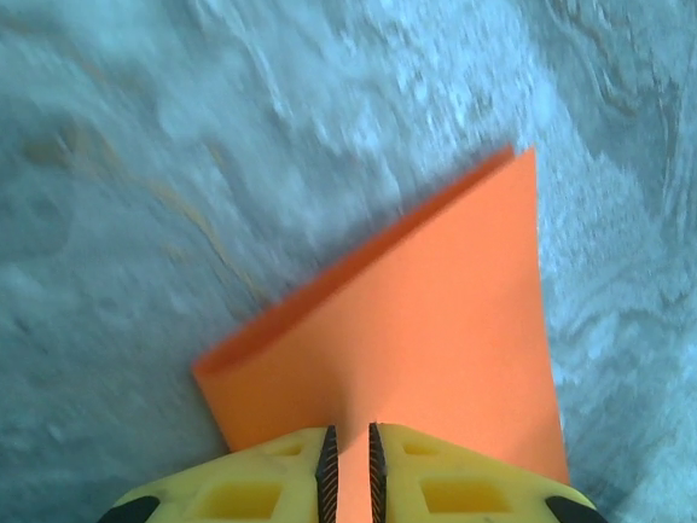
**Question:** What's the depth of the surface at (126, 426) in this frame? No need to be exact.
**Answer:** 7 cm

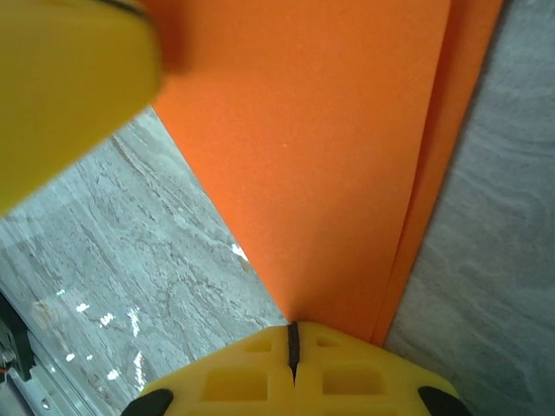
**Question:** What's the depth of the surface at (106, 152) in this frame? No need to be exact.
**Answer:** 13 cm

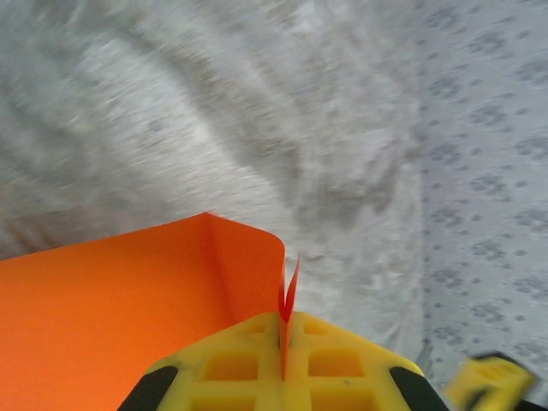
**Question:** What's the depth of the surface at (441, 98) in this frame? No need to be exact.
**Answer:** 59 cm

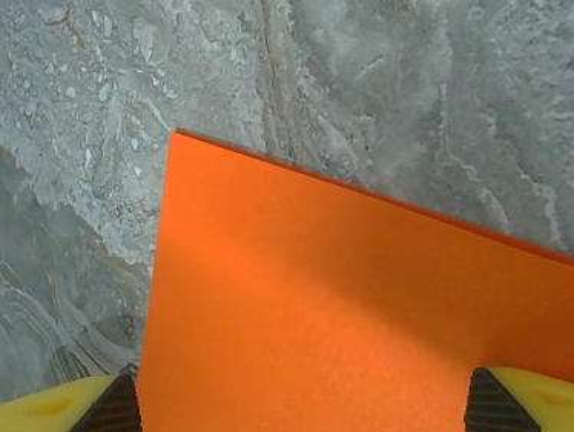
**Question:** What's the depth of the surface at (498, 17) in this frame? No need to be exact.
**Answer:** 9 cm

